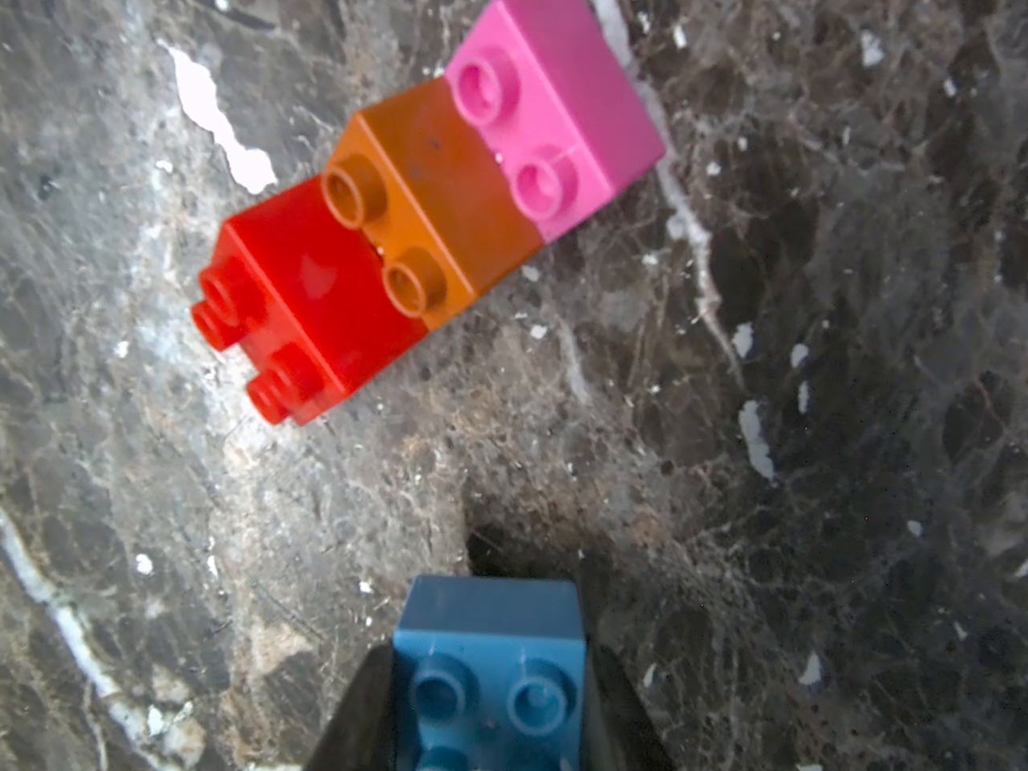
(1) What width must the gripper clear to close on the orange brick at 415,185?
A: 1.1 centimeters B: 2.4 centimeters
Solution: B
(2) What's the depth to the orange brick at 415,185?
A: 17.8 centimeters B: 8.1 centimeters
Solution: B
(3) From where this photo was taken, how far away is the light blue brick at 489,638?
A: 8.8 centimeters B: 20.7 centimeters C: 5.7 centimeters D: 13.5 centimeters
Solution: A
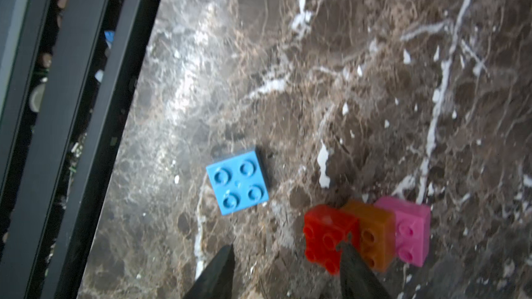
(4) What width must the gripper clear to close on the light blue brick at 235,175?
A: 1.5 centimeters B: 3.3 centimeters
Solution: B
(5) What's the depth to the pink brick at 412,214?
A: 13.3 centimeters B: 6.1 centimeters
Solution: A
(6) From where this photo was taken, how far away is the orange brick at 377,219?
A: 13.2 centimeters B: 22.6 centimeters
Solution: A
